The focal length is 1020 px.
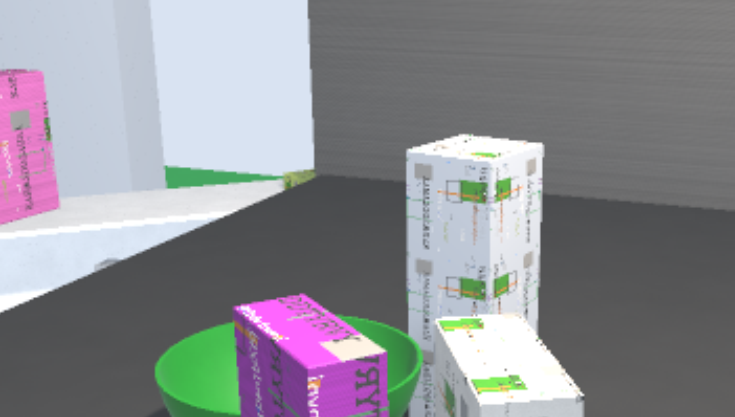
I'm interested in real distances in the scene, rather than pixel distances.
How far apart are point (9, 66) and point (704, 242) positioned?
1.453 meters

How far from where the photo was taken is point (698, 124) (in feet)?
4.458

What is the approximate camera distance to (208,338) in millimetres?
762

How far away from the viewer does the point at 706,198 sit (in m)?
1.375

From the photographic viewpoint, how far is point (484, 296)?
0.697 metres

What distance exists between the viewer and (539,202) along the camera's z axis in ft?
2.418

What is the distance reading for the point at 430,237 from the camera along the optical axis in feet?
2.344

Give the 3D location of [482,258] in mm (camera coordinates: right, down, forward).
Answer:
(79, 34, 692)

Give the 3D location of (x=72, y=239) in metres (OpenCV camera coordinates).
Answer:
(-0.490, 0.056, 1.773)

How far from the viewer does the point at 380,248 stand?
1.217m

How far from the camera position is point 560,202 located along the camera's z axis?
1.425 meters
